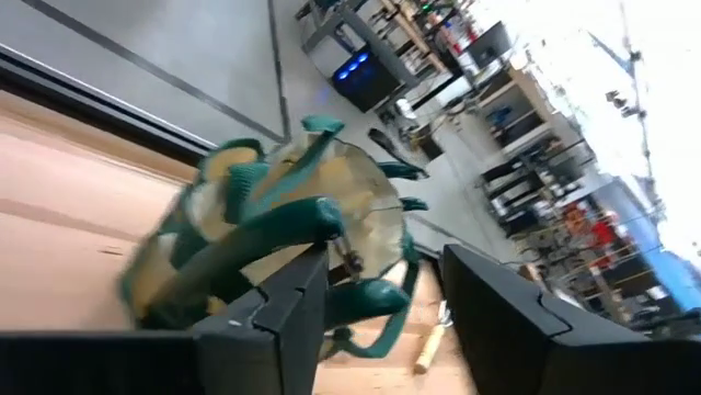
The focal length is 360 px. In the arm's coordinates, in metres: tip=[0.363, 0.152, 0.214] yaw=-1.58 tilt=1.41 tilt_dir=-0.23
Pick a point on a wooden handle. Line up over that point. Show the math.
Wooden handle: at (432, 345)
Going straight down, the gripper lands: below the picture
Error right in the picture: about 0.365 m
Error up in the picture: about 0.209 m
Picture right, in the arm's axes = (cos(yaw), sin(yaw)) = (cos(-1.58), sin(-1.58)) = (-0.009, -1.000)
Picture up, in the arm's axes = (-sin(yaw), cos(yaw)) = (1.000, -0.009)
Move = error right * picture right + error up * picture up = 0.365 * (-0.009, -1.000) + 0.209 * (1.000, -0.009) = (0.206, -0.367) m
New position = tip + move = (0.363, 0.152) + (0.206, -0.367) = (0.569, -0.215) m
Distance to move = sqrt(0.206^2 + (-0.367)^2) = 0.421 m
Already lined up (within 0.02 m)? 0.421 >= 0.02, so no
